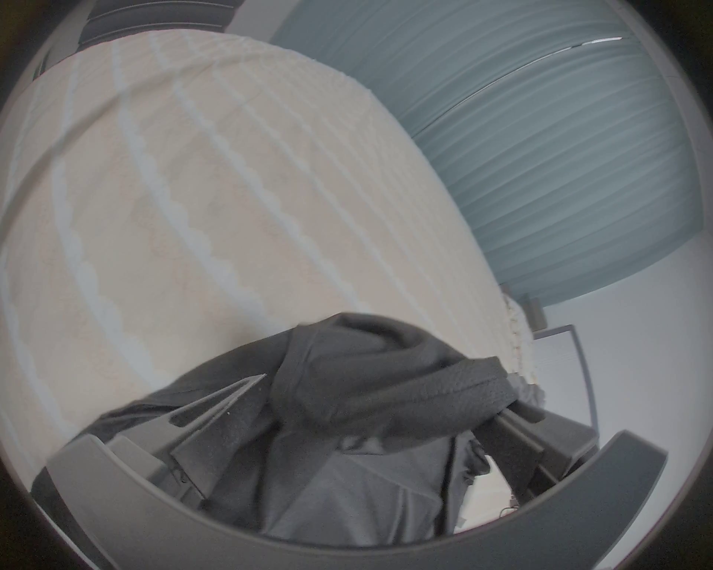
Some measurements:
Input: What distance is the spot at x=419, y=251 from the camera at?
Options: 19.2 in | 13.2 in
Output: 13.2 in
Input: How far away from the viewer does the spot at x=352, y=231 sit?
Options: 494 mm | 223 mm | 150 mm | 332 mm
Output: 223 mm
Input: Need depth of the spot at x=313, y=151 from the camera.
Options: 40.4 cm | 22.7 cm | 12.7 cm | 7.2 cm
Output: 22.7 cm
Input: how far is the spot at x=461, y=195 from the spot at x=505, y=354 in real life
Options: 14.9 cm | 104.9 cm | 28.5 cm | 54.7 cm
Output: 104.9 cm
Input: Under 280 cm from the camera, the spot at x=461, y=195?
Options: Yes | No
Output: Yes
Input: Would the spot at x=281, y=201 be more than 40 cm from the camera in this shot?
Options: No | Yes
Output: No
